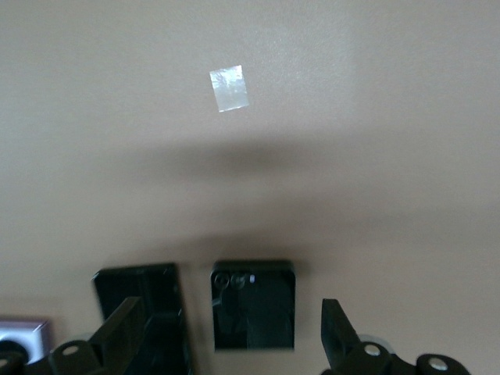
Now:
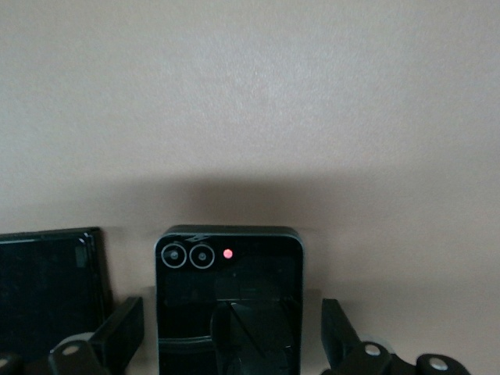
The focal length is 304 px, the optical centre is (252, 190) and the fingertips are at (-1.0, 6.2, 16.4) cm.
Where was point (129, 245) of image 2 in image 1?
[193, 274]
